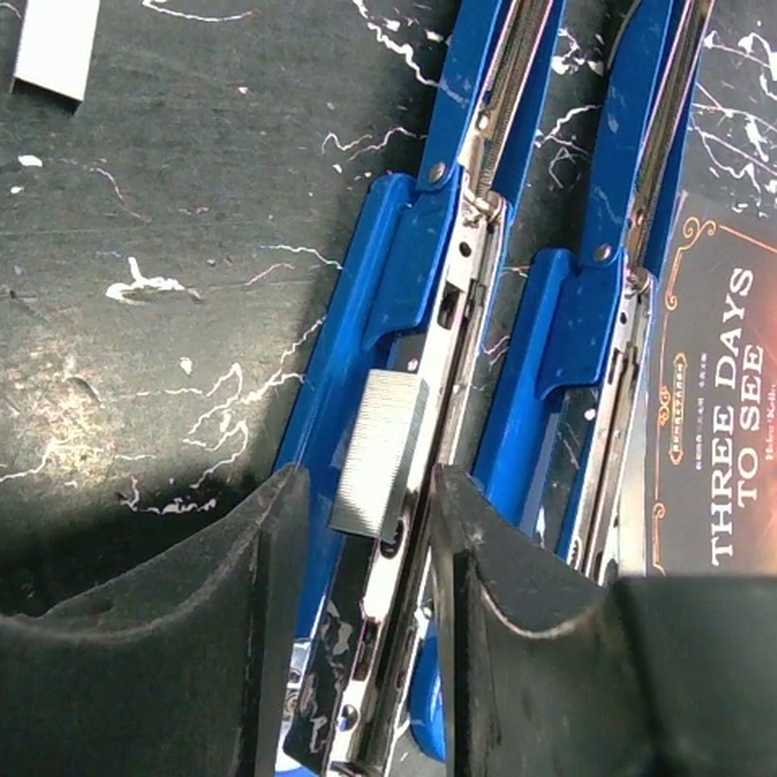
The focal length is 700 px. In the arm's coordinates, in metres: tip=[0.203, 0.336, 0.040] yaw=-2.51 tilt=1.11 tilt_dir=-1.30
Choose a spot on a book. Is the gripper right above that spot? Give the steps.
Book: pixel (776, 327)
Going straight down, the gripper lands at: (365, 478)
Gap right in the image ≈ 0.205 m
Gap up in the image ≈ 0.060 m
Image right, in the arm's axes = (cos(yaw), sin(yaw)) = (cos(-2.51), sin(-2.51)) = (-0.807, -0.590)
Image up, in the arm's axes = (-sin(yaw), cos(yaw)) = (0.590, -0.807)
Move = gap right × image right + gap up × image up = 0.205 × (-0.807, -0.590) + 0.060 × (0.590, -0.807) = (-0.130, -0.169) m
Goal = tip + move = (0.203, 0.336) + (-0.130, -0.169) = (0.073, 0.167) m
Length of the move = √((-0.130)² + (-0.169)²) = 0.213 m
Lined up (within 0.02 m)? 0.213 ≥ 0.02, so no
